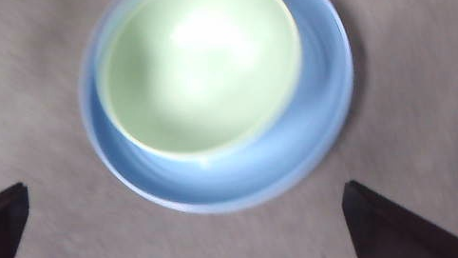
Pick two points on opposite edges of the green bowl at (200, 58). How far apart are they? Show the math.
Physical span ≈ 14.3 cm
Edges: (99, 93), (295, 27)
Span in the image = sqrt((295 - 99)^2 + (93 - 27)^2) = 207 px
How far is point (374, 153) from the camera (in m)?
0.292
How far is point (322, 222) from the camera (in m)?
0.288
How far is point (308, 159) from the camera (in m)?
0.293
